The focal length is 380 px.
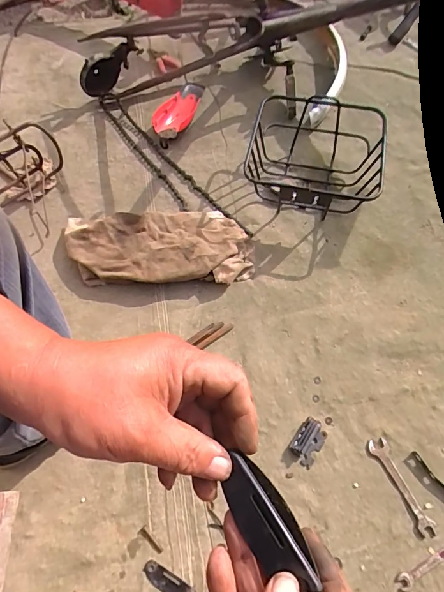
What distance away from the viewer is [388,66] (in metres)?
0.926

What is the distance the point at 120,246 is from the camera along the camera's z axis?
754 mm

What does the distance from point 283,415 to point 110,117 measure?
0.780 meters

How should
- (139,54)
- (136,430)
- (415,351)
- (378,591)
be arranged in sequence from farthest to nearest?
(139,54) → (415,351) → (378,591) → (136,430)

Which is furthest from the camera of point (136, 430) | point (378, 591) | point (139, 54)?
point (139, 54)

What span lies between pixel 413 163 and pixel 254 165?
35.1 cm

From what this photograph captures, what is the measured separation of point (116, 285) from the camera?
2.434 feet

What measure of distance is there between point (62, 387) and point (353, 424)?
57.1 centimetres

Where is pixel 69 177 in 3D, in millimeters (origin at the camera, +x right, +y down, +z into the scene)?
(-346, -268, 858)

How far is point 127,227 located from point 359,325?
19.13 inches

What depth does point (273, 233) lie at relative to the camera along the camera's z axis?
78.3cm

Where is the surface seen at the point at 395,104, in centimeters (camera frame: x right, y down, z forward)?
(40.8, -45.0, 89.0)

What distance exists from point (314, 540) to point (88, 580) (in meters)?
0.530

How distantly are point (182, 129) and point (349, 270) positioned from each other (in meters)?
0.488

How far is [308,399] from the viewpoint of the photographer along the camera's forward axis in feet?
2.172

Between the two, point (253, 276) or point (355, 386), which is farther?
point (253, 276)

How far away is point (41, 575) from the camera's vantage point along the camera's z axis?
570 millimetres

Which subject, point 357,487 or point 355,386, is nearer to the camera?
point 357,487

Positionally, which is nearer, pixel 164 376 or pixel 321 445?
pixel 164 376

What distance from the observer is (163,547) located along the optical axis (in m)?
0.582

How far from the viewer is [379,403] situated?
0.659m

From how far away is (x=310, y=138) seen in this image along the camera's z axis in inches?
33.62

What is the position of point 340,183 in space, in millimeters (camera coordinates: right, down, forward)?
(253, -241, 810)
